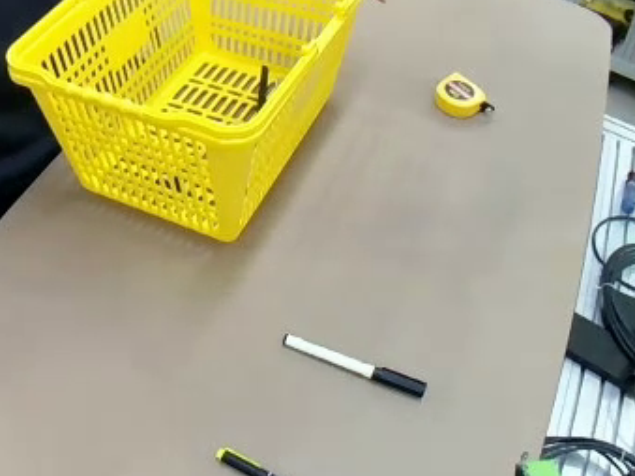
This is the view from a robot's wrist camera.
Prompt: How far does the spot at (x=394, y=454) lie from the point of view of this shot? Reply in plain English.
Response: The spot at (x=394, y=454) has a depth from the camera of 55.9 cm.

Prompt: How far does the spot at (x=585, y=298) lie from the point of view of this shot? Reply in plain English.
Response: The spot at (x=585, y=298) has a depth from the camera of 86.7 cm.

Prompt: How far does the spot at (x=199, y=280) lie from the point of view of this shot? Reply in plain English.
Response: The spot at (x=199, y=280) has a depth from the camera of 65.5 cm.

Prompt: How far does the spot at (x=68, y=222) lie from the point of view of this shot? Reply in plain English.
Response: The spot at (x=68, y=222) has a depth from the camera of 68.5 cm.

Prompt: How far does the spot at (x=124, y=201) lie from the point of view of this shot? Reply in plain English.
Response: The spot at (x=124, y=201) has a depth from the camera of 69.2 cm.

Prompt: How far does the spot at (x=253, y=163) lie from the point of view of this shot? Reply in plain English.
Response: The spot at (x=253, y=163) has a depth from the camera of 59.8 cm.

